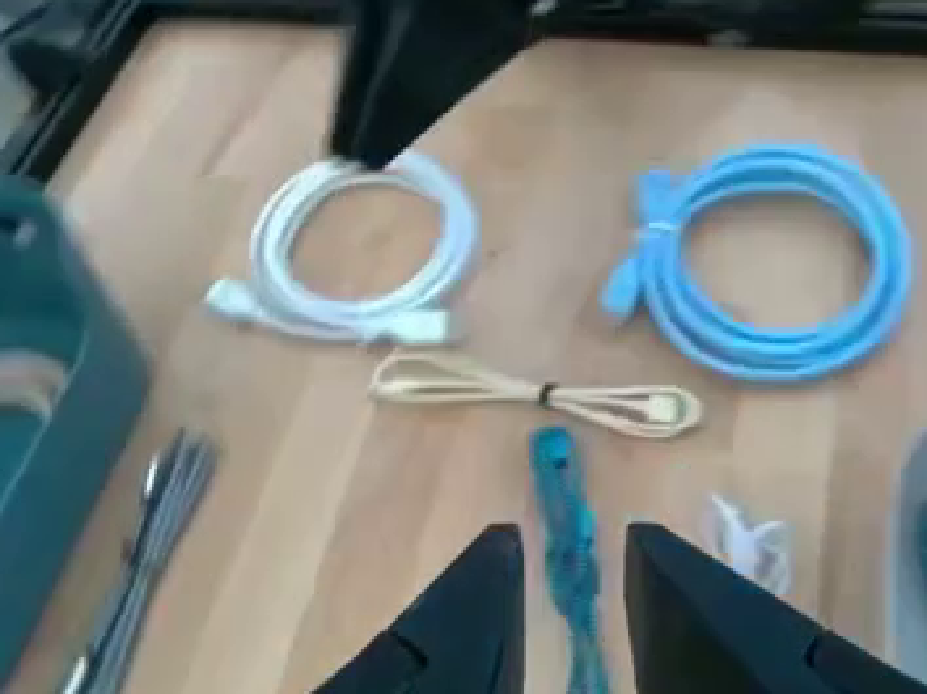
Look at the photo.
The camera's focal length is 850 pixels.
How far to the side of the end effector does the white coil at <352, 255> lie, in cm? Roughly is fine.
Roughly 10 centimetres left.
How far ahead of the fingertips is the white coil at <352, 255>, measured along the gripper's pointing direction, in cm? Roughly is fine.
About 42 centimetres.
